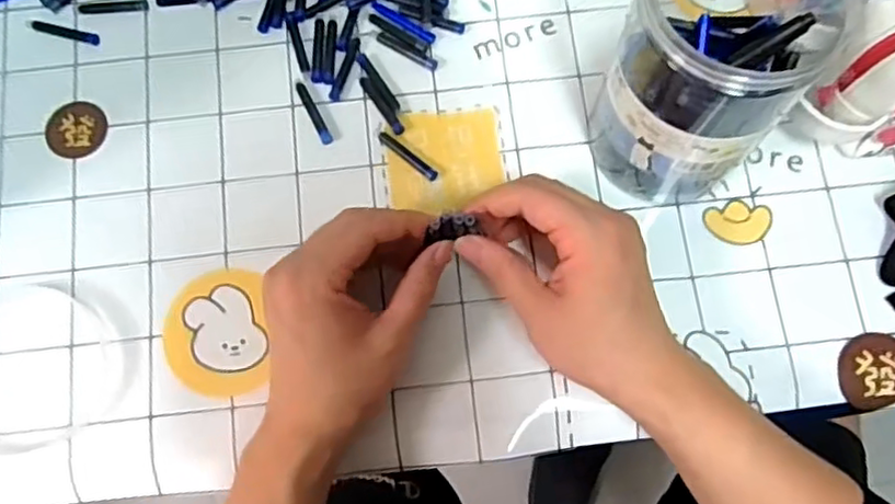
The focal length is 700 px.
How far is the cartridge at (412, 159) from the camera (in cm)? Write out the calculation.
Endpoints: (379, 133), (438, 178)
Actual size ≈ 4.8 cm
Size in pixels = √((438 − 379)² + (178 − 133)²) = 74 px
Depth = focal length × actual size ÷ size in pixels = 700 × 4.8 ÷ 74 = 45.4 cm
